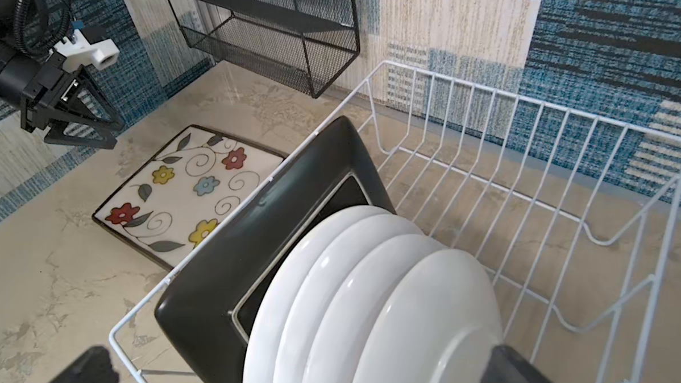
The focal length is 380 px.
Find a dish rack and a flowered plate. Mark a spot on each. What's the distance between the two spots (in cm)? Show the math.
Dish rack: at (512, 174), depth ~ 51.7 cm
Flowered plate: at (167, 207), depth ~ 54.9 cm
Offset across the image ~ 47.8 cm
Depth offset = 54.9 - 51.7 = 3.2 cm
Straight-line distance = sqrt(offset across the image**2 + depth offset**2) = sqrt(47.8**2 + 3.2**2) = 47.9 cm
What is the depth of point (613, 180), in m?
0.495
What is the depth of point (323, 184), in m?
0.292
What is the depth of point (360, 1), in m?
0.604
